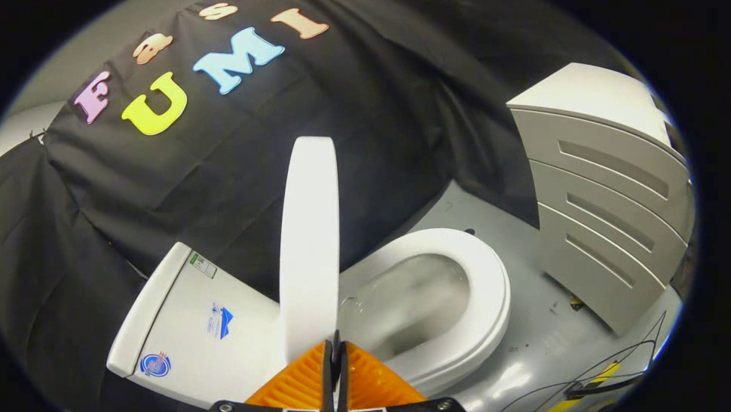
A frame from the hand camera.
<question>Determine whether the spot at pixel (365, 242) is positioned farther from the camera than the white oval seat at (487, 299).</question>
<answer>Yes</answer>
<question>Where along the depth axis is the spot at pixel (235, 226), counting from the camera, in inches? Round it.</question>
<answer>That's 38 in.</answer>
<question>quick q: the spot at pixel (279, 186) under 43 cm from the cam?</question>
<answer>No</answer>
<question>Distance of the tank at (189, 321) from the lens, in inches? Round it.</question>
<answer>Looks like 11 in.</answer>
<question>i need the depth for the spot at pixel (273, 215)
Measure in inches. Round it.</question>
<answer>The camera is 40 in from the spot at pixel (273, 215).</answer>
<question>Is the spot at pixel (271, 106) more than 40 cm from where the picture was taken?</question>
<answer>Yes</answer>
